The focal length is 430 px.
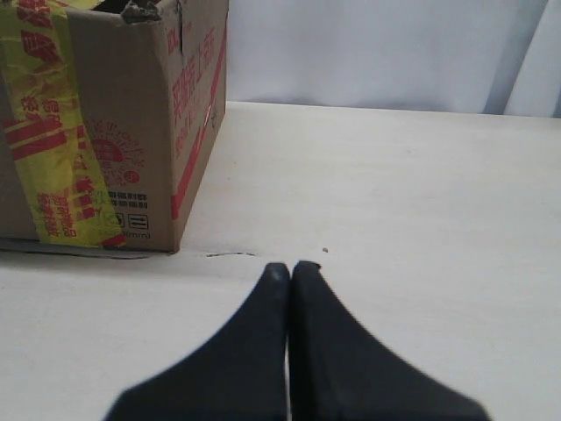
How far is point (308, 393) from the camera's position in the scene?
0.229ft

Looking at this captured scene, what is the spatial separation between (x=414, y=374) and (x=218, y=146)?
0.49 metres

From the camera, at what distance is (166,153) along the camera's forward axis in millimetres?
320

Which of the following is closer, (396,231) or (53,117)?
(53,117)

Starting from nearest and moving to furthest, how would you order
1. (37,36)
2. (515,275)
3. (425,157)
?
(37,36)
(515,275)
(425,157)

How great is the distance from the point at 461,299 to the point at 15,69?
1.215 feet

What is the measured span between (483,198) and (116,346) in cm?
39.4

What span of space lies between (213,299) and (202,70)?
214 mm

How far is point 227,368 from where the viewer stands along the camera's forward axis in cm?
6.6

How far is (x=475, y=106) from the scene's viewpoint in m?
0.68

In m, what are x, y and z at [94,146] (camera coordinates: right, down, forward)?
(-0.135, -0.033, 0.317)

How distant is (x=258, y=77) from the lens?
0.67 meters

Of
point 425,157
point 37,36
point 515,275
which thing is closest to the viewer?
point 37,36

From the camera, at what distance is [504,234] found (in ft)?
1.41

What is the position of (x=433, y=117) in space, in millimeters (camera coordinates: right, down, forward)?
(227, -110, 641)

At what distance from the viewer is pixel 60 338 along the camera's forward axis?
1.012 ft

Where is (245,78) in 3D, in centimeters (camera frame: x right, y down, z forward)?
(-5.2, -17.6, 66.8)

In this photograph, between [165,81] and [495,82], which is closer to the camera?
[165,81]

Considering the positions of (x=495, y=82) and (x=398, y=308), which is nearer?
(x=398, y=308)

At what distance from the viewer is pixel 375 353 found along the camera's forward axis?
2.88 inches

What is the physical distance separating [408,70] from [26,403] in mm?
608

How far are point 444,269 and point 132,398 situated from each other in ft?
1.22

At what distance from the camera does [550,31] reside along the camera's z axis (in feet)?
1.96
